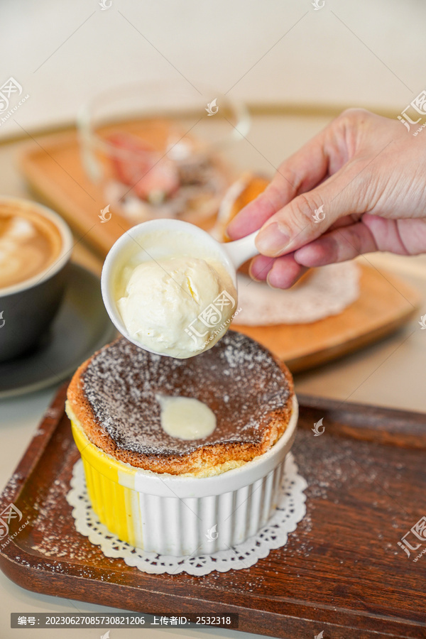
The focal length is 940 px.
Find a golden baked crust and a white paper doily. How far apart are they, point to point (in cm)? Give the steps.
Golden baked crust: pixel (201, 378), depth: about 43.5 cm
White paper doily: pixel (203, 561), depth: about 39.2 cm
Gap in the image plane: about 7.4 cm
Depth gap = 43.5 - 39.2 = 4.3 cm
Straight-line distance = sqrt(gap in the image plane^2 + depth gap^2) = sqrt(7.4^2 + 4.3^2) = 8.6 cm
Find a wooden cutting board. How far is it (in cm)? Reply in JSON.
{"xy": [287, 339], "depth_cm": 51.7}
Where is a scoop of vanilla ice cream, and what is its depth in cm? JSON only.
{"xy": [178, 305], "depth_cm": 38.3}
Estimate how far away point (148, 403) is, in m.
0.421
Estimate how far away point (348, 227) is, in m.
0.492
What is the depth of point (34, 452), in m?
0.432
